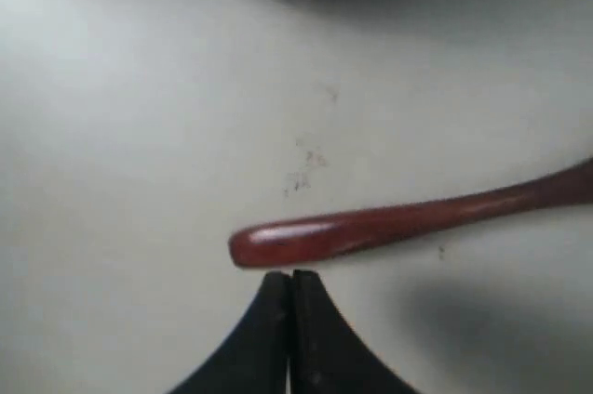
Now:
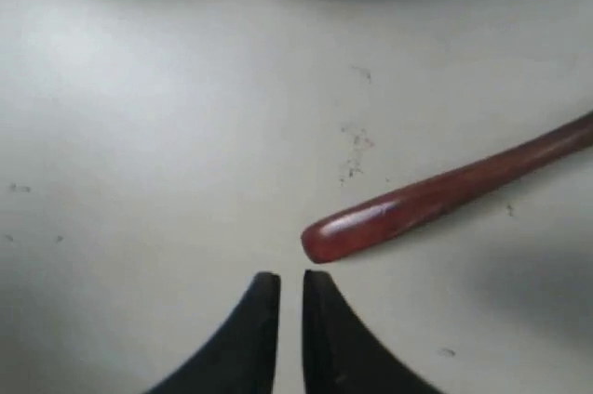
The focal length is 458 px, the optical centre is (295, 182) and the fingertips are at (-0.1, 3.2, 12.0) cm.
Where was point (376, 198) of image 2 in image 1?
[315, 217]
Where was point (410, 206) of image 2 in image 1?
[346, 231]
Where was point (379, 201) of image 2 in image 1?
[317, 220]
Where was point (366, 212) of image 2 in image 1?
[302, 228]
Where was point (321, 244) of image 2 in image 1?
[249, 250]
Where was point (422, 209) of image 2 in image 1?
[358, 236]
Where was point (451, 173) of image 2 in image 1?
[393, 206]
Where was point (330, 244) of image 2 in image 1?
[258, 252]
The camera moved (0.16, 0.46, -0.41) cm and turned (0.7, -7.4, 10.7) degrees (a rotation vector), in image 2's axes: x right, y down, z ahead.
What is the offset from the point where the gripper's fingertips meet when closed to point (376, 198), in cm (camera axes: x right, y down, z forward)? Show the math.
In image 1: (315, 217)
Lens distortion: small
Corrected for the turn = (315, 217) rotated by (-0.7, 7.4, -10.7) degrees = (381, 213)
Parallax in y = 213 − 198 = 15 px
Pixels from centre = 213 − 182 = 31 px
Depth = (focal length × move down − pixels from centre × move ahead) / parallax = (458 × 0.46 − 31 × (-0.41)) / 15 = (210.68 − (-12.71)) / 15 = 223.39 / 15 = 14.9 cm
Right of the camera = (x − centre x) × depth / focal length = (376 − 295) × 14.9 / 458 = 2.6 cm
Down from the camera = (y − centre y) × depth / focal length = (198 − 182) × 14.9 / 458 = 0.5 cm
Offset = (right, down, depth) − fingertips = (2.6, 0.5, 14.9) − (-0.1, 3.2, 12.0) = (2.7, -2.7, 2.9) cm
Between the fingers? no
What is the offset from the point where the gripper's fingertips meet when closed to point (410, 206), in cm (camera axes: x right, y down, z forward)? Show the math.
In image 1: (346, 231)
Lens distortion: small
Corrected for the turn = (346, 231) rotated by (-0.7, 7.4, -10.7) degrees = (416, 222)
Parallax in y = 222 − 206 = 16 px
Pixels from centre = 222 − 182 = 40 px
Depth = (focal length × move down − pixels from centre × move ahead) / parallax = (458 × 0.46 − 40 × (-0.41)) / 16 = (210.68 − (-16.4)) / 16 = 227.08 / 16 = 14.2 cm
Right of the camera = (x − centre x) × depth / focal length = (410 − 295) × 14.2 / 458 = 3.6 cm
Down from the camera = (y − centre y) × depth / focal length = (206 − 182) × 14.2 / 458 = 0.7 cm
Offset = (right, down, depth) − fingertips = (3.6, 0.7, 14.2) − (-0.1, 3.2, 12.0) = (3.7, -2.5, 2.2) cm
Between the fingers? no
